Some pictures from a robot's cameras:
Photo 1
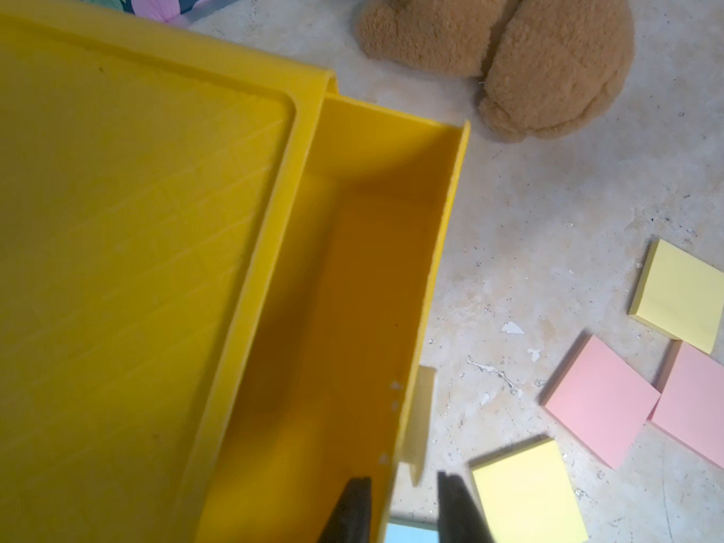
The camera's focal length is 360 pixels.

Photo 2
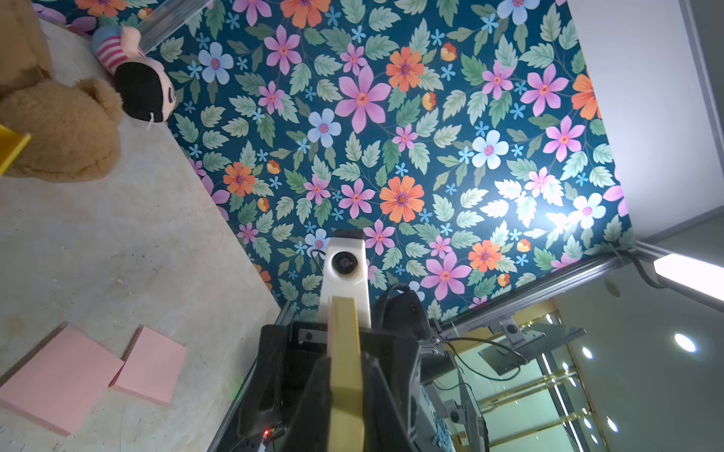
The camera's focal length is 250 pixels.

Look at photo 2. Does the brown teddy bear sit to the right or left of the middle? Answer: left
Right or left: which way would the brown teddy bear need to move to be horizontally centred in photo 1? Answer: left
